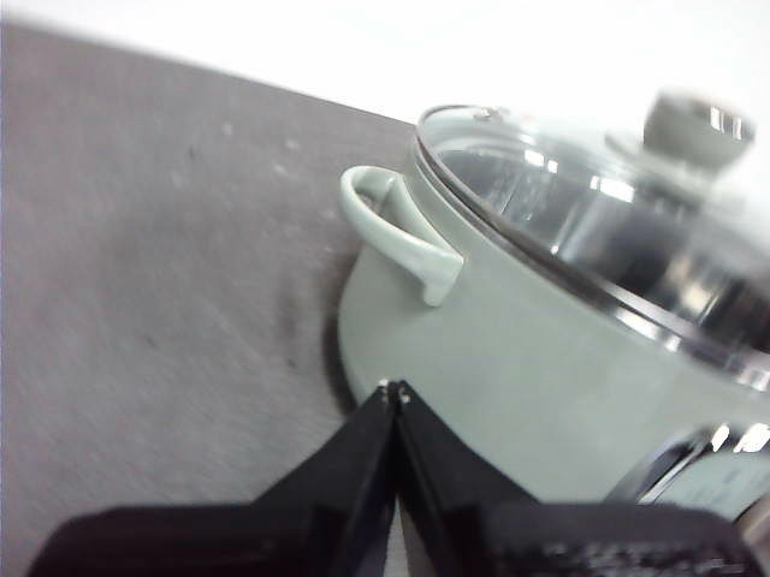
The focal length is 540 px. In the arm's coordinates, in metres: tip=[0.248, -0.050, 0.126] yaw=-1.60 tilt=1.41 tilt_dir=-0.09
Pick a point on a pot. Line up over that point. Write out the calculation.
Pot: at (557, 281)
Where the gripper would land: below the picture
Offset right in the picture ≈ 0.052 m
Offset up in the picture ≈ 0.062 m
Picture right, in the arm's axes = (cos(yaw), sin(yaw)) = (cos(-1.60), sin(-1.60)) = (-0.029, -1.000)
Picture up, in the arm's axes = (-sin(yaw), cos(yaw)) = (1.000, -0.029)
Move = offset right × picture right + offset up × picture up = 0.052 × (-0.029, -1.000) + 0.062 × (1.000, -0.029) = (0.060, -0.054) m
New position = tip + move = (0.248, -0.050) + (0.060, -0.054) = (0.308, -0.104) m
Length of the move = √(0.060² + (-0.054)²) = 0.081 m
Lined up already (within 0.02 m)? 0.081 ≥ 0.02, so no
